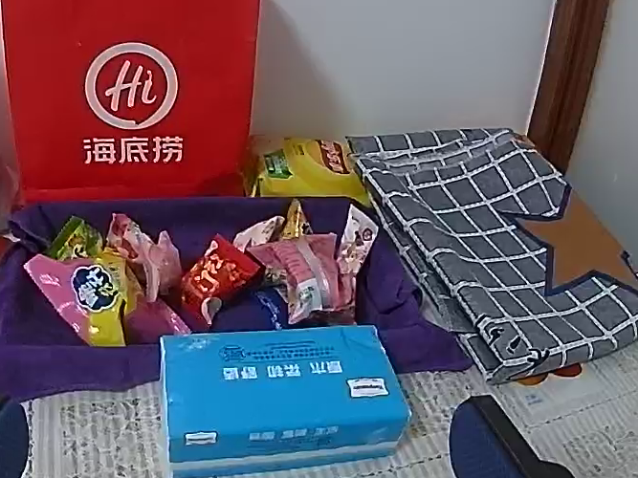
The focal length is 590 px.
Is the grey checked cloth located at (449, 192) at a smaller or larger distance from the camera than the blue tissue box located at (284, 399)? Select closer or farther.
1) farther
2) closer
1
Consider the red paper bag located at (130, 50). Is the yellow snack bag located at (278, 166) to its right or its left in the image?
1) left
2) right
2
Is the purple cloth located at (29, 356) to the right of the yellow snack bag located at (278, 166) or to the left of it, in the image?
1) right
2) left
2
